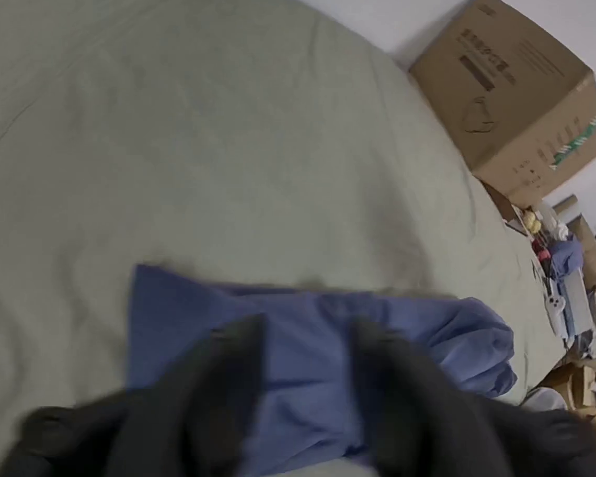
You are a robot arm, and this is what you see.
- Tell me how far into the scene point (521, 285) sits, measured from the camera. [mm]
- 608 mm
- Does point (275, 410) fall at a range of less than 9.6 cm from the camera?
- no
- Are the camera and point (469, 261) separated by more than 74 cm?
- no
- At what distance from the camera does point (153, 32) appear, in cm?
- 31.2 cm
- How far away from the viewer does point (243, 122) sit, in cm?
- 32.8 cm
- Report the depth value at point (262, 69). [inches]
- 15.9 in
